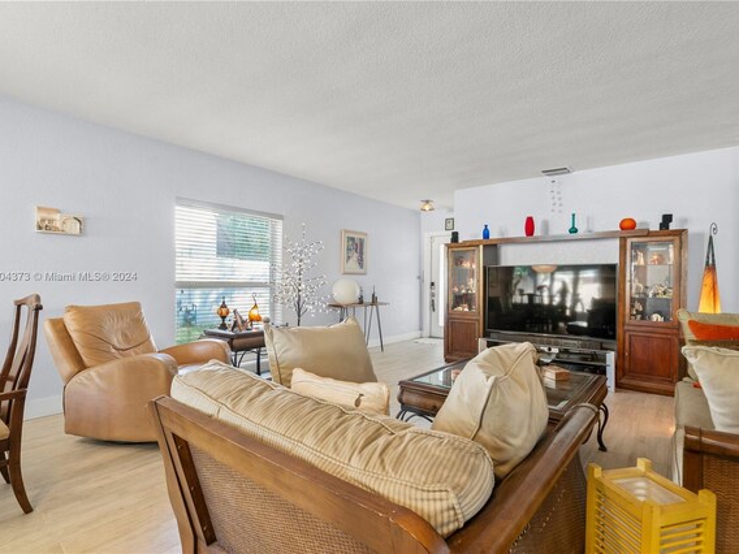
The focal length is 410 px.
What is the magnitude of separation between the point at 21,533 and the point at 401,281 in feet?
18.8

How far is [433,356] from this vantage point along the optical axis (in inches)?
222

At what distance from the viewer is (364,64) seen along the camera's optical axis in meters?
2.50

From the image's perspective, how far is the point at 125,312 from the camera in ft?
10.6

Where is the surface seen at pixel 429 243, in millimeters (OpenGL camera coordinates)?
(1119, 607, -7502)

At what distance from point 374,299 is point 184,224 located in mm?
2796

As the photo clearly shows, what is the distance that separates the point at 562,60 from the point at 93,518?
3.44m

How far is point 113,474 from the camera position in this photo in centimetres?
237

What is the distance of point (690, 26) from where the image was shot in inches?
81.0

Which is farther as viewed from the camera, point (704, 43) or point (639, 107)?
point (639, 107)

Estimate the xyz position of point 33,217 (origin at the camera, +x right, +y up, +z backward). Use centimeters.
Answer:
(-261, 46, -331)

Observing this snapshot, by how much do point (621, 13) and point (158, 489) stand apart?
3370 millimetres

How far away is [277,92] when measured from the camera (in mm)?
2913

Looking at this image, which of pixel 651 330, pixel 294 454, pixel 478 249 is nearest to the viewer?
pixel 294 454

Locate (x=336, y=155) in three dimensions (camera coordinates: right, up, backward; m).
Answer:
(-0.34, 1.26, -4.30)

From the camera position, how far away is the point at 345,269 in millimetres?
5922

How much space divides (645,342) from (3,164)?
18.7ft

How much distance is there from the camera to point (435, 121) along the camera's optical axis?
11.0ft

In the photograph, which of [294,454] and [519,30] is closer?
[294,454]

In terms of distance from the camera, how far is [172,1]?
2.01 m

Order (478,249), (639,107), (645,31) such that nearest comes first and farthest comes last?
(645,31)
(639,107)
(478,249)

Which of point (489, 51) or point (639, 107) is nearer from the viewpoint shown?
point (489, 51)

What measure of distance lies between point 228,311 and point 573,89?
3.57 meters
